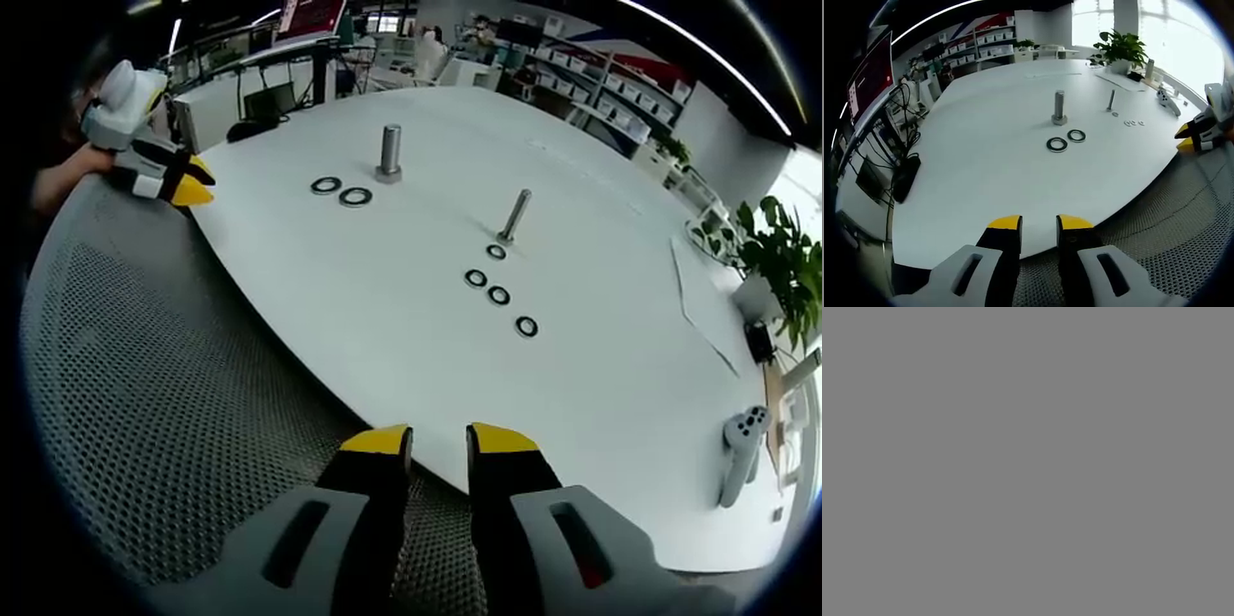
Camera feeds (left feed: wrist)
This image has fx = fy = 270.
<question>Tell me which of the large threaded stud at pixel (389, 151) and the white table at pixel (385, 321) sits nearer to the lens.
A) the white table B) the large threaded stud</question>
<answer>A)</answer>
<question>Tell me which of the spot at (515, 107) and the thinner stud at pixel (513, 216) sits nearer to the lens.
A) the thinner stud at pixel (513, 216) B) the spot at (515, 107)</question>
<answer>A)</answer>
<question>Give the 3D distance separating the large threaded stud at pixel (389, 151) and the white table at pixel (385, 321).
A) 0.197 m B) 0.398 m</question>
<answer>A)</answer>
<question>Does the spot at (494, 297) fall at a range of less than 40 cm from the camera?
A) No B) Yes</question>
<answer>B)</answer>
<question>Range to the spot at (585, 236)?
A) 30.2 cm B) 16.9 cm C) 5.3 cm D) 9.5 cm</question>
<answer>A)</answer>
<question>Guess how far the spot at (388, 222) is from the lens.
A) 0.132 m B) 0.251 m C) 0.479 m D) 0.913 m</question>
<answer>B)</answer>
